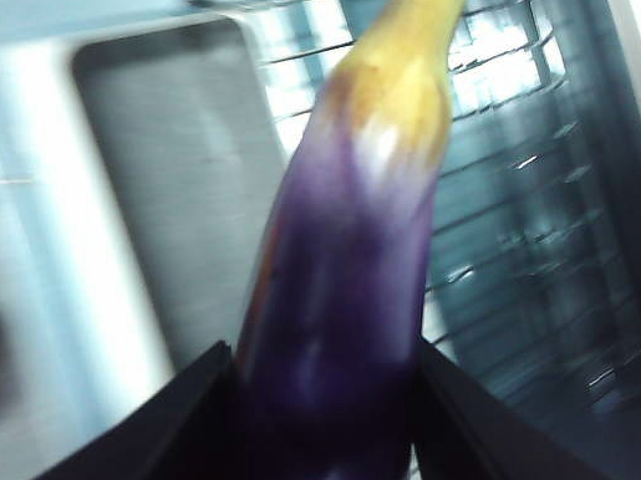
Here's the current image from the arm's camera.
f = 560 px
**I'd like the distance from the camera to the point at (559, 50). No need to be exact. Tell me briefly.**
34 centimeters or so.

**Calculate the distance from the point at (459, 438) to the point at (559, 50). No need to be exact. Tell me briefly.**
My estimate is 33 centimeters.

**What's the distance from my viewpoint to the point at (459, 438)? No need to be exact. Tell me briefly.**
8 centimeters.

**What's the camera depth reading for the point at (262, 34)? No need to be exact. Tell me briefly.**
It's 30 centimeters away.

**Range to the point at (4, 166)? No need to be exact. Tell me briefly.**
25 centimeters, roughly.

**Find the distance between the point at (128, 399) and the camera. No need to be exact. Tell me briefly.**
I'd say 26 centimeters.

